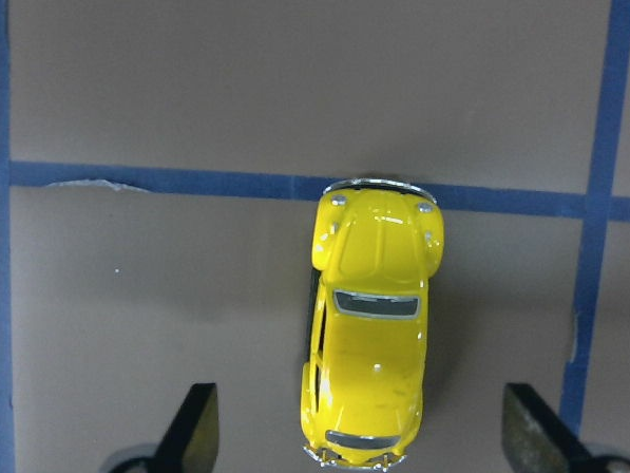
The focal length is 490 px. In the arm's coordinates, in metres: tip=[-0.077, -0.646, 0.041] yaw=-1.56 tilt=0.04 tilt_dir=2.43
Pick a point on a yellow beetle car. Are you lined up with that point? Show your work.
Yellow beetle car: pixel (370, 326)
Where the gripper would land: (356, 384)
Gap right in the picture ≈ 0.005 m
Gap up in the picture ≈ 0.020 m
Picture right, in the arm's axes = (cos(yaw), sin(yaw)) = (cos(-1.56), sin(-1.56)) = (0.011, -1.000)
Picture up, in the arm's axes = (-sin(yaw), cos(yaw)) = (1.000, 0.011)
Move = gap right × picture right + gap up × picture up = 0.005 × (0.011, -1.000) + 0.020 × (1.000, 0.011) = (0.020, -0.005) m
New position = tip + move = (-0.077, -0.646) + (0.020, -0.005) = (-0.057, -0.651) m
Distance to move = √(0.020² + (-0.005)²) = 0.021 m
Lined up (within 0.02 m)? 0.021 ≥ 0.02, so no
